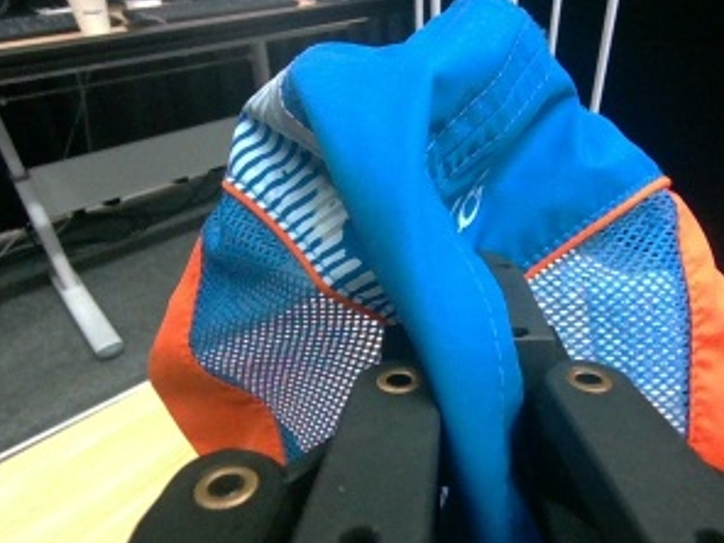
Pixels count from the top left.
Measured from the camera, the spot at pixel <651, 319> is 100 millimeters away.
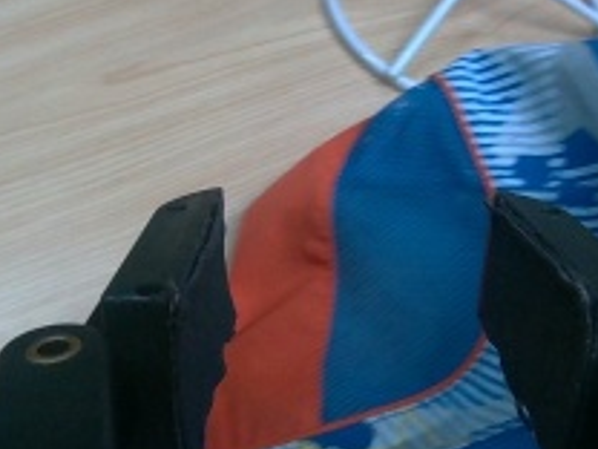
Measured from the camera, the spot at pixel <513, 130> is 182 millimeters away.
